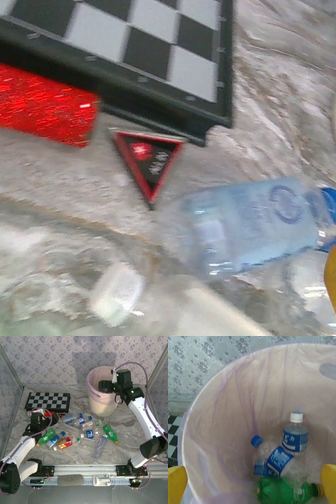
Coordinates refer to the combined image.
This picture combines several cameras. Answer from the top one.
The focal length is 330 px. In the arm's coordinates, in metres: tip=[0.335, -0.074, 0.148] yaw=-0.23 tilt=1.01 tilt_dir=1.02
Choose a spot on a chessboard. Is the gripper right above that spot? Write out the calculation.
Chessboard: at (108, 8)
Spot straight below the gripper: (62, 293)
Error right in the picture ≈ 0.000 m
Error up in the picture ≈ 0.197 m
Picture right, in the arm's axes = (cos(yaw), sin(yaw)) = (cos(-0.23), sin(-0.23)) = (0.974, -0.228)
Picture up, in the arm's axes = (-sin(yaw), cos(yaw)) = (0.228, 0.974)
Move = error right · picture right + error up · picture up = 0.000 · (0.974, -0.228) + 0.197 · (0.228, 0.974) = (0.045, 0.192) m
Goal = tip + move = (0.335, -0.074) + (0.045, 0.192) = (0.380, 0.118) m
Length of the move = √(0.045² + 0.192²) = 0.197 m
Lined up (within 0.02 m)? 0.197 ≥ 0.02, so no
